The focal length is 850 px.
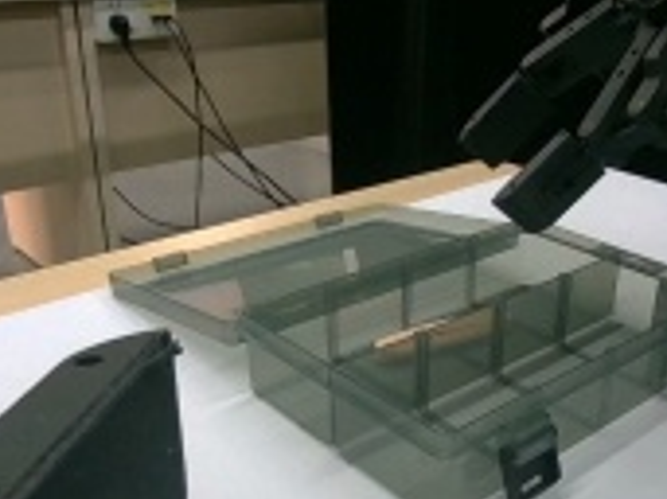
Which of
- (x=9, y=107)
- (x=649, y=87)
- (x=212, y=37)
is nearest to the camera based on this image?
(x=649, y=87)

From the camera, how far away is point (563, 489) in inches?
12.45

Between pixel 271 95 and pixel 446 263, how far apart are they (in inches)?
35.59

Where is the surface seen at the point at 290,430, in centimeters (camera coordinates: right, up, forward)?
(-1.8, -7.7, 36.1)

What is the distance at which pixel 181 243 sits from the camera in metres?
0.607

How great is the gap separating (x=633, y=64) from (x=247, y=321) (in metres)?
0.188

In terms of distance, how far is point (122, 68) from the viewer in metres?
1.181

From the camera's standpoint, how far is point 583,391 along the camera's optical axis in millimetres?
328

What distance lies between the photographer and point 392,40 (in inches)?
46.50

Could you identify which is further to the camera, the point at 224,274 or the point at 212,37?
the point at 212,37

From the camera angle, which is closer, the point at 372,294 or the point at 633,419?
the point at 633,419

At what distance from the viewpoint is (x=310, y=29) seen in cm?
131.9

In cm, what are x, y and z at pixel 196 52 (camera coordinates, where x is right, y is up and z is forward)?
(-18.5, 27.2, 123.2)

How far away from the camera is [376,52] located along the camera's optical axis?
1206 mm

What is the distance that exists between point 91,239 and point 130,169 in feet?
0.381

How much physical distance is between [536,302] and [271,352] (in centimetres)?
13.2

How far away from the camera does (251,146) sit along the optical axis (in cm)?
131.2

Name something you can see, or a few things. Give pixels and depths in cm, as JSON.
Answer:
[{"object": "pale strip", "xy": [427, 333], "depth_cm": 35.6}]
